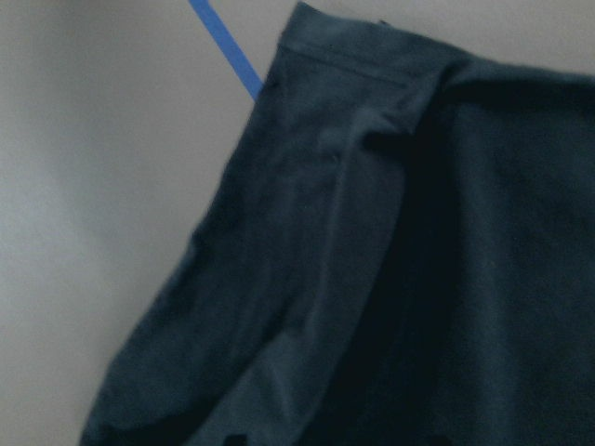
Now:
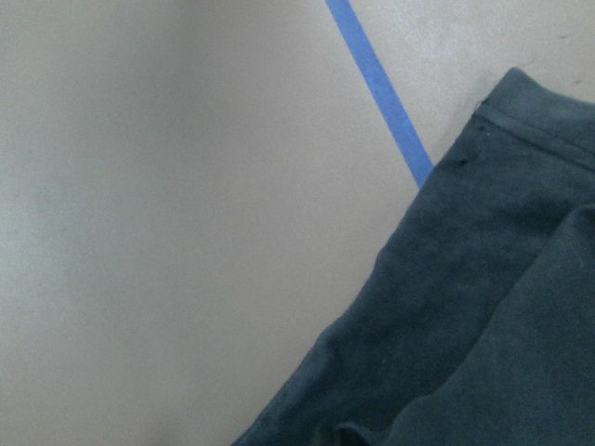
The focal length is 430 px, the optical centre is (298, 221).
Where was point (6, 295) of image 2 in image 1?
[3, 246]
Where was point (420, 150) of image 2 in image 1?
[254, 76]
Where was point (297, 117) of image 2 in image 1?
[166, 70]
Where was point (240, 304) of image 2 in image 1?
[154, 220]
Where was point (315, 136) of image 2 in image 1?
[180, 82]
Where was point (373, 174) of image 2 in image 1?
[224, 103]
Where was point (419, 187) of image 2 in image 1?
[258, 106]
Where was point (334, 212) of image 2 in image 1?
[203, 138]
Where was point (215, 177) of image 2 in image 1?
[119, 130]
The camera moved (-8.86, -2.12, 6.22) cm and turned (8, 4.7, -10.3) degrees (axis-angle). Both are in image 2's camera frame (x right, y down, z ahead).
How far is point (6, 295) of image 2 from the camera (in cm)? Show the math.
Same point in image 1: (3, 246)
Lens distortion: small
Corrected for the turn = (3, 246) rotated by (-8, -4.7, 10.3) degrees = (-60, 249)
Parallax in x = -60 - 6 = -66 px
Pixels from centre = -60 - 298 = -358 px
Depth = (focal length * move right - pixels from centre * move ahead) / parallax = (430 * (-8.86) - (-358) * 6.22) / (-66) = (-3809.8 - (-2226.76)) / (-66) = -1583.04 / (-66) = 24.0 cm
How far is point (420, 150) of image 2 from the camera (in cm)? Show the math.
Same point in image 1: (254, 76)
Lens distortion: small
Corrected for the turn = (254, 76) rotated by (-8, -4.7, 10.3) degrees = (241, 131)
Parallax in x = 241 - 420 = -179 px
Pixels from centre = 241 - 298 = -57 px
Depth = (focal length * move right - pixels from centre * move ahead) / parallax = (430 * (-8.86) - (-57) * 6.22) / (-179) = (-3809.8 - (-354.54)) / (-179) = -3455.26 / (-179) = 19.3 cm
